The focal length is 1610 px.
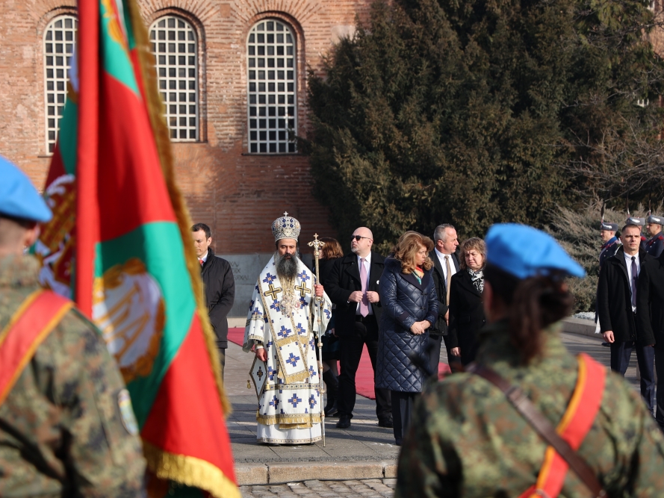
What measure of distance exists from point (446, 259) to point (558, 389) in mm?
12869

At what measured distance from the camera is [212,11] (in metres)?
45.9

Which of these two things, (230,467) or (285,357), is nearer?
(230,467)

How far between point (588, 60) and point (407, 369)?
3041 cm

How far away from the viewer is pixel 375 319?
640 inches

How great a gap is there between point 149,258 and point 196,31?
41.9m

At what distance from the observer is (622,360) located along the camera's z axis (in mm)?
15420

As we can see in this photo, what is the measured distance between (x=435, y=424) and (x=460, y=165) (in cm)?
3727

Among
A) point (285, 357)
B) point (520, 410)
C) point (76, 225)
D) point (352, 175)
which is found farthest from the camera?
point (352, 175)

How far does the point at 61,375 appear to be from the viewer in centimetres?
362

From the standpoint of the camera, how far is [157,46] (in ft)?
153

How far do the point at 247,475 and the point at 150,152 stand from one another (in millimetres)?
7414

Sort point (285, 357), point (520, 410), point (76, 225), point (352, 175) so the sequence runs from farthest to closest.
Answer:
point (352, 175)
point (285, 357)
point (76, 225)
point (520, 410)

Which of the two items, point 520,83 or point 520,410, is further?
point 520,83

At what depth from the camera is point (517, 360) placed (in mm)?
3880

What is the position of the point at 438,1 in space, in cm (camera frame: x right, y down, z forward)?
(283, -662, 4310)

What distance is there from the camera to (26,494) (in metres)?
3.66

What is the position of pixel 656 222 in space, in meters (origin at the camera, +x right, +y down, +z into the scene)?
(4.89, -0.39, 24.35)

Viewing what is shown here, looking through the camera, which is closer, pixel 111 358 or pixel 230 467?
pixel 111 358

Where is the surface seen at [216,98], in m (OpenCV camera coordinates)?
(-3.30, -4.30, 45.94)

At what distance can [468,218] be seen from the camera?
4055cm

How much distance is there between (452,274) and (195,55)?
31167 millimetres

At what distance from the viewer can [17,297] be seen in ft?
12.3
